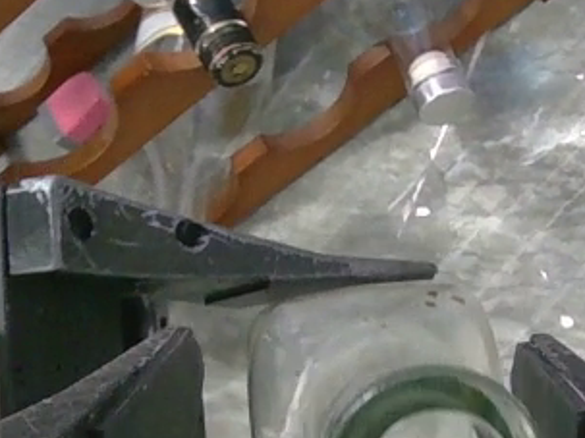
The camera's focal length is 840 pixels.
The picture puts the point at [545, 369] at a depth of 11.5 cm.
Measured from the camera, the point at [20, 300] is 19.0 cm away.
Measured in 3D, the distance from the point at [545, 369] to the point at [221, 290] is 12.5 cm.
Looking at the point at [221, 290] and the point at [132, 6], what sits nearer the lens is the point at [221, 290].
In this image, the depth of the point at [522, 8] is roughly 50.7 cm.
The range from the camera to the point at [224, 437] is 51.6 cm.
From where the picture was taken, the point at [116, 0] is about 70.6 cm away.
